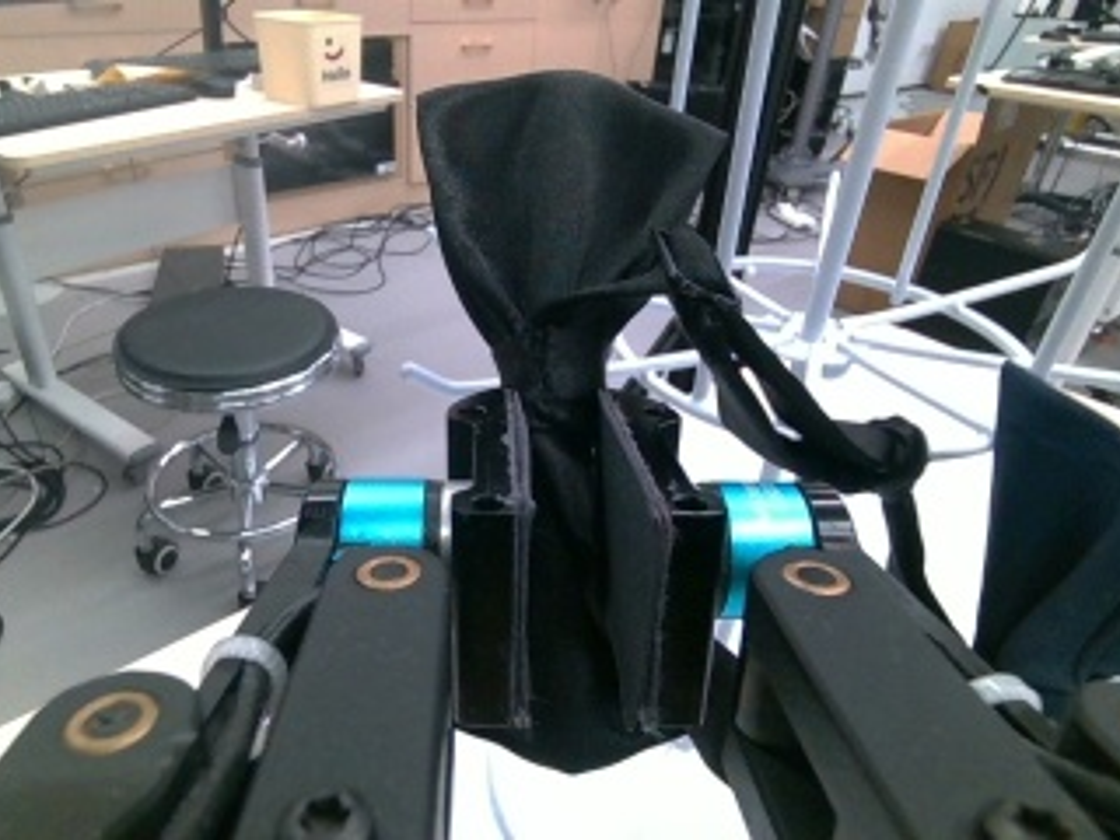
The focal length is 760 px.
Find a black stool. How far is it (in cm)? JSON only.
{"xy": [222, 348], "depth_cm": 104.9}
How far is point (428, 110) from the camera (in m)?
0.095
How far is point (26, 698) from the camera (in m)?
1.063
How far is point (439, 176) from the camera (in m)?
0.094
